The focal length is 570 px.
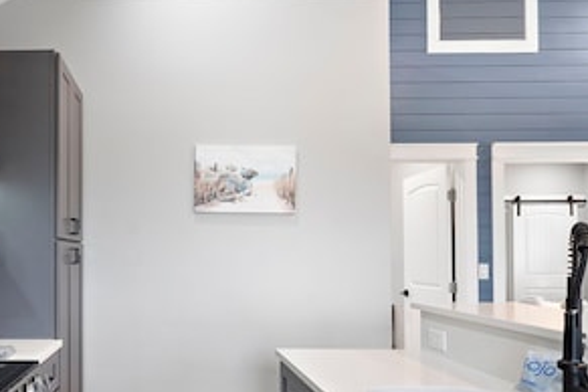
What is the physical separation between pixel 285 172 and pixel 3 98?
1755 mm

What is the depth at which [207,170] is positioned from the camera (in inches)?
141

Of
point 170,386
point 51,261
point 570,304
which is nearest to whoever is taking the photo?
point 570,304

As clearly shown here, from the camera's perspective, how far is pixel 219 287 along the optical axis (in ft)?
11.6

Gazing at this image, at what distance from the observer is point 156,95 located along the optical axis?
3572 mm

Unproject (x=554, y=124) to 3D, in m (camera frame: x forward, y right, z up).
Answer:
(5.13, 1.95, 0.53)

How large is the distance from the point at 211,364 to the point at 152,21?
2206 millimetres

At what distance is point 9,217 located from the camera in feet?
8.40

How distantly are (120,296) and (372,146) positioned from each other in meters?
1.84

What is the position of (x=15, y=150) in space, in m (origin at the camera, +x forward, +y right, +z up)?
(2.60, -1.37, 0.23)

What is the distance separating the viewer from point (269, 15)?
3780 millimetres

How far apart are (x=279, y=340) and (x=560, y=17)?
3.52 m

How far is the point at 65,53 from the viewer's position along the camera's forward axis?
11.4ft

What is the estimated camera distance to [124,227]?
135 inches

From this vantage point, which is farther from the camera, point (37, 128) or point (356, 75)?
point (356, 75)

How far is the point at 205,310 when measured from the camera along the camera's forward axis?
349 centimetres

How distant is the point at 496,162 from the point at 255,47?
7.35 feet

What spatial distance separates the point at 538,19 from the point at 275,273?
312 centimetres

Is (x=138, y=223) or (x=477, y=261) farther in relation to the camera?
(x=477, y=261)

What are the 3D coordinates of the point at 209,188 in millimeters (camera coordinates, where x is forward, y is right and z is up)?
(3560, -549, 42)

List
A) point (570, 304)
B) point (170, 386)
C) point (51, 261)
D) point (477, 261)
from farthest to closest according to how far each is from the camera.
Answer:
1. point (477, 261)
2. point (170, 386)
3. point (51, 261)
4. point (570, 304)

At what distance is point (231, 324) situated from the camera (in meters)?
3.52

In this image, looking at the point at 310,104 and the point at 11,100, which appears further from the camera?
the point at 310,104
